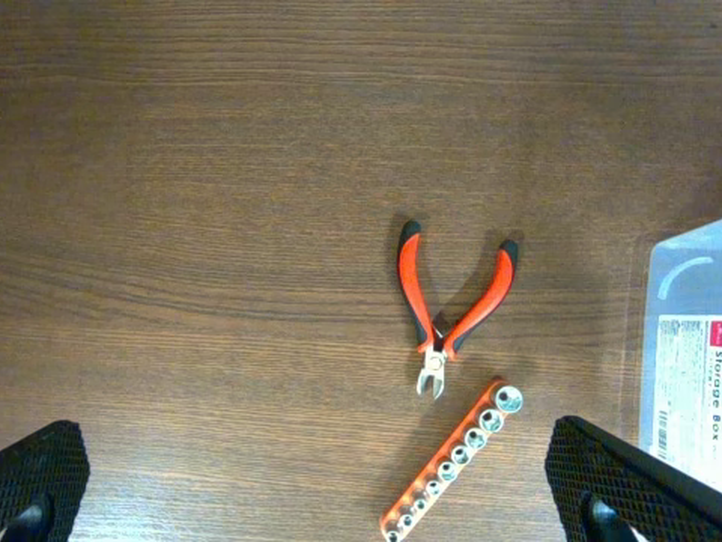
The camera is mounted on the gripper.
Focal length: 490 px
fingertip-to-orange socket rail at (501, 398) distance (cm) ... 23.6
claw tip to the pliers at (441, 347) distance (cm) ... 22.5
